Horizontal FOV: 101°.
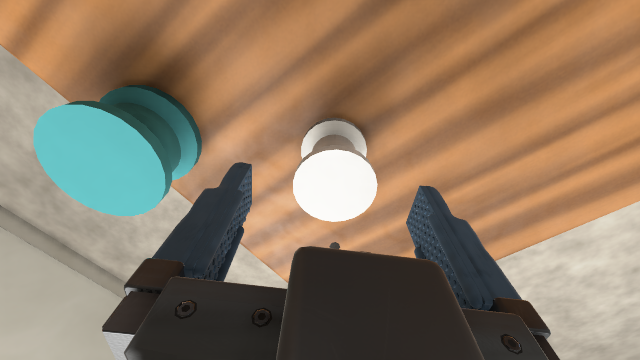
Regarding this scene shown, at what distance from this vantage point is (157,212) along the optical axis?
1291 mm

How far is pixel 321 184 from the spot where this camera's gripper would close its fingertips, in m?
0.032

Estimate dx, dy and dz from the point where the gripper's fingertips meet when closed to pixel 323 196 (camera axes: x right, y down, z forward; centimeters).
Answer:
(-0.5, 0.3, 3.6)

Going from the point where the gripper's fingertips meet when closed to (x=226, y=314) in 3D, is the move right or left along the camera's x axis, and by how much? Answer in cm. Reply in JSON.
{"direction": "left", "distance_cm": 3.0}

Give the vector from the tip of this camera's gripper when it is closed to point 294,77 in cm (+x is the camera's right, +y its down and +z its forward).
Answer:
(-2.9, -9.3, 6.2)

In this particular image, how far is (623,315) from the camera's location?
156.2cm

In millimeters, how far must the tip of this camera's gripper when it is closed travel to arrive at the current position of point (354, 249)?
175

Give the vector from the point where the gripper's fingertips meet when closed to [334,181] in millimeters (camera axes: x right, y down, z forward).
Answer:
(3, -8, 30)

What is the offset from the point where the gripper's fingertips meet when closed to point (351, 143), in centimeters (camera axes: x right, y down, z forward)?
(1.9, -4.0, 6.9)

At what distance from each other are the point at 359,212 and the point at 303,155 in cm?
7.8

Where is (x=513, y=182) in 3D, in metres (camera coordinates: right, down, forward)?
(0.190, 0.002, 0.262)

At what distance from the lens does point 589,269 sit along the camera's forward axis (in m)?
1.386

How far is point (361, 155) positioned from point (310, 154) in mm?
35

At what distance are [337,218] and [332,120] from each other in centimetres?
8.4

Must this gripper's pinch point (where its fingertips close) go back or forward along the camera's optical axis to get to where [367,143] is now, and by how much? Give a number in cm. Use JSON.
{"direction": "forward", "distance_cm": 8.9}

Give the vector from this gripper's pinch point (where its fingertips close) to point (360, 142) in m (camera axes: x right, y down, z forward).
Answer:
(0.028, -0.042, 0.077)

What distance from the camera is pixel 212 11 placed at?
19.9cm

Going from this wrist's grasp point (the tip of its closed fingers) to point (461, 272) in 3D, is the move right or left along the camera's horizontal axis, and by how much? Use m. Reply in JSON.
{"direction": "right", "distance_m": 0.045}

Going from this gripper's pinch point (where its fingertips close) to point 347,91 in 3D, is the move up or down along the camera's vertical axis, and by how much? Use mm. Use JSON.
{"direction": "up", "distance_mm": 83}

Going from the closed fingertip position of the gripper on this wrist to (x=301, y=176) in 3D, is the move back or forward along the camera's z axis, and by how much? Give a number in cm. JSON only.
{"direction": "forward", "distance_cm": 2.8}
